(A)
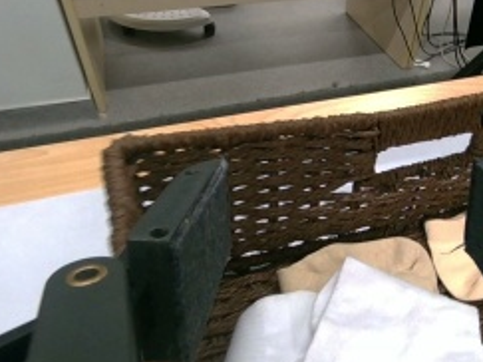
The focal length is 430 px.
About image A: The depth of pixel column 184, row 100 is 154.0 cm.
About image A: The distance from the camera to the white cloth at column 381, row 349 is 19.9 cm.
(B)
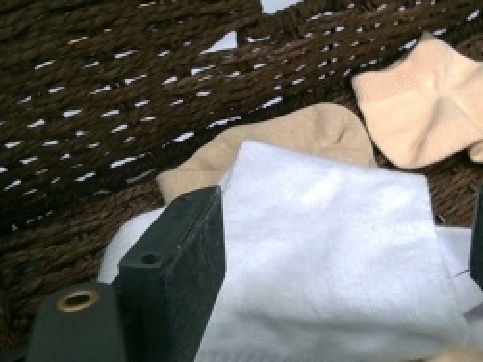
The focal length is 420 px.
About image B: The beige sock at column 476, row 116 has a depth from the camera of 20.2 cm.
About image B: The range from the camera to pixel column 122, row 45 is 17.0 cm.
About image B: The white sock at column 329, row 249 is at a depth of 13.1 cm.
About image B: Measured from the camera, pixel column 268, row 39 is 19.5 cm away.
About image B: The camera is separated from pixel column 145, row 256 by 7.4 cm.
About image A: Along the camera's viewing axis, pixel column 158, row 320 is 7.6 cm out.
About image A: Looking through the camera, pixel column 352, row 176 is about 26.8 cm away.
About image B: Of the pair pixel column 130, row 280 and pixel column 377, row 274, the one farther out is pixel column 377, row 274.
